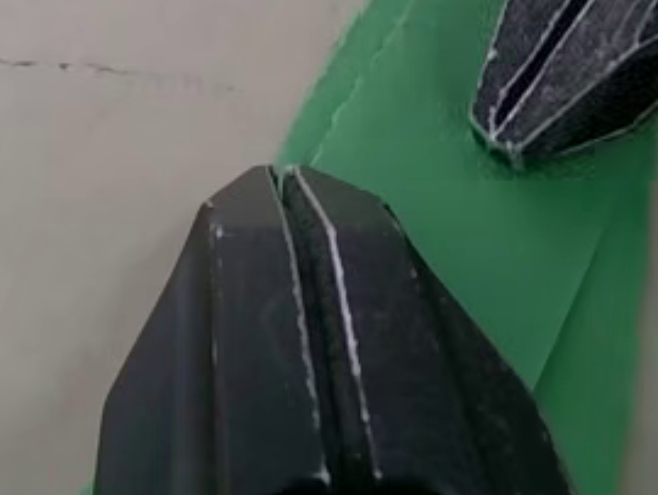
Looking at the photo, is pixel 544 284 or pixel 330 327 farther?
pixel 544 284

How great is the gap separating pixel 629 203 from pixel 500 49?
0.90 inches

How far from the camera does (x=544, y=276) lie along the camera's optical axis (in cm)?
10.7

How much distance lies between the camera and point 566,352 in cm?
10.7

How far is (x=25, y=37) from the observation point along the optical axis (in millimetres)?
116

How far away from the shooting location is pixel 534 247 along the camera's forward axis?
0.357ft

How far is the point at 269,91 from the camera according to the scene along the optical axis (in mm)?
118

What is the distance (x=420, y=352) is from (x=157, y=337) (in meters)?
0.019

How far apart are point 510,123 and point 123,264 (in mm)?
46

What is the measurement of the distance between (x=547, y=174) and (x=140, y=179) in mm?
46

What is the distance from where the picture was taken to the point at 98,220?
106mm

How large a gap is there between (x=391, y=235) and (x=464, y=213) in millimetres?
36

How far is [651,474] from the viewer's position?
0.104m

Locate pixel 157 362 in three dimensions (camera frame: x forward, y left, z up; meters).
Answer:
(0.069, 0.012, -0.008)

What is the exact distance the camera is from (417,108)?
0.377ft

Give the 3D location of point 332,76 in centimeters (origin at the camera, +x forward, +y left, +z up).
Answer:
(11.8, 0.0, 2.1)

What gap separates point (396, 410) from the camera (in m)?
0.064

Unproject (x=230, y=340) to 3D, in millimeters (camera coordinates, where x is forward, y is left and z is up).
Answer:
(66, 7, -6)

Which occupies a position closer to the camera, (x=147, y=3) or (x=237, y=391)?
(x=237, y=391)

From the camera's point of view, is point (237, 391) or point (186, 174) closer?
point (237, 391)
